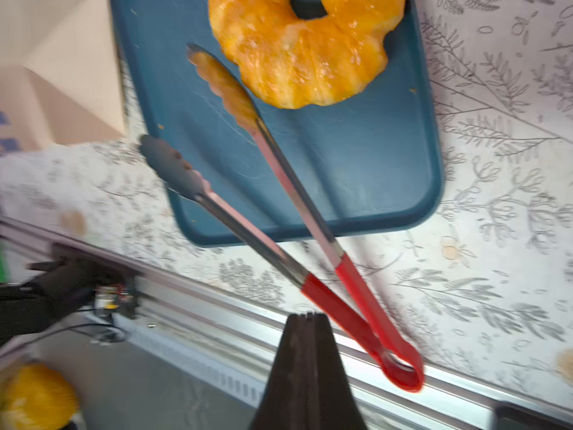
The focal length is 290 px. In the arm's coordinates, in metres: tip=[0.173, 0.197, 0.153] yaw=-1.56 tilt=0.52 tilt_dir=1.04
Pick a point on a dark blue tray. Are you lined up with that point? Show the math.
Dark blue tray: pixel (361, 148)
Going straight down, the gripper lands at: (383, 207)
Offset right in the image ≈ -0.020 m
Offset up in the image ≈ 0.043 m
Image right, in the arm's axes = (cos(yaw), sin(yaw)) = (cos(-1.56), sin(-1.56)) = (0.011, -1.000)
Image up, in the arm's axes = (-sin(yaw), cos(yaw)) = (1.000, 0.011)
Move = offset right × image right + offset up × image up = -0.020 × (0.011, -1.000) + 0.043 × (1.000, 0.011) = (0.043, 0.020) m
Target = tip + move = (0.173, 0.197) + (0.043, 0.020) = (0.216, 0.217) m
Length of the move = √(0.043² + 0.020²) = 0.047 m
Lined up (within 0.02 m)? 0.047 ≥ 0.02, so no
